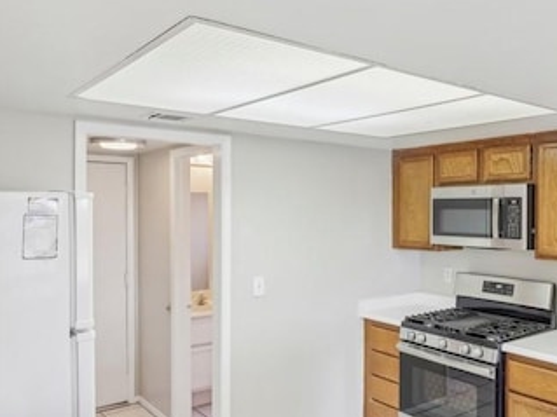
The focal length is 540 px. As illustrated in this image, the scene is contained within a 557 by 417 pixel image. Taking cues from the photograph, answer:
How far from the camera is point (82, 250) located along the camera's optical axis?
7.50 ft

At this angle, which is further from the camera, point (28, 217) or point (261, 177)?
point (261, 177)

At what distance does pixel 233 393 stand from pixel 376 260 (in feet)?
4.51

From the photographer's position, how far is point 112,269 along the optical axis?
15.3 feet

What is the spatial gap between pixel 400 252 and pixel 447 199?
0.79 m

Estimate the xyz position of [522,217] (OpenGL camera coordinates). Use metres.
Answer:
(1.40, -0.05, -2.92)

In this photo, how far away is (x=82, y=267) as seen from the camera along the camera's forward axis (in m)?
2.29

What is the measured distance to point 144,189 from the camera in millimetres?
4709

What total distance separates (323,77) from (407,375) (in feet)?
7.23

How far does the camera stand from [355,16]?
1.24 metres

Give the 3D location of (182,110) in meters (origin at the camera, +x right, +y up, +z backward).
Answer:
(-0.42, 0.44, -2.56)

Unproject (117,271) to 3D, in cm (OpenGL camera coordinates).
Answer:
(-129, -52, -469)

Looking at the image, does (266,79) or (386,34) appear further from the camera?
(266,79)

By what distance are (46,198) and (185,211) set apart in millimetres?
2000

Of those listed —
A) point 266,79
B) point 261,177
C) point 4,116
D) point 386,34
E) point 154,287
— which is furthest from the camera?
point 154,287

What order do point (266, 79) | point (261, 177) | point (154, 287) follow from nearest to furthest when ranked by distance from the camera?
point (266, 79) < point (261, 177) < point (154, 287)

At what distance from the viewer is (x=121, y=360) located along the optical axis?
4714 mm

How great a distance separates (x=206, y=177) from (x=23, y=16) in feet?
12.4

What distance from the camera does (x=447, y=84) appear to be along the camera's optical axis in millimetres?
1868

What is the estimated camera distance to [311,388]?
11.8 feet

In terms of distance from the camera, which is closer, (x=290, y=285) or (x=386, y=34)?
(x=386, y=34)

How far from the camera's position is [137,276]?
4.78 m

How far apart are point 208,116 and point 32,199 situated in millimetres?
868
